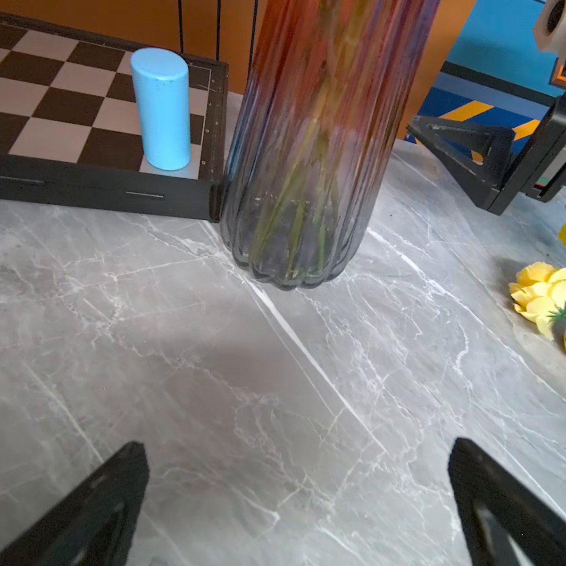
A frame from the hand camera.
> If the image were mirrored left to right before planning, on which side, right or left, would the chessboard located at (4, 97) appear?
right
> If a hand at the photo's centre retreats from the chessboard located at (4, 97), does it go left or right?
right
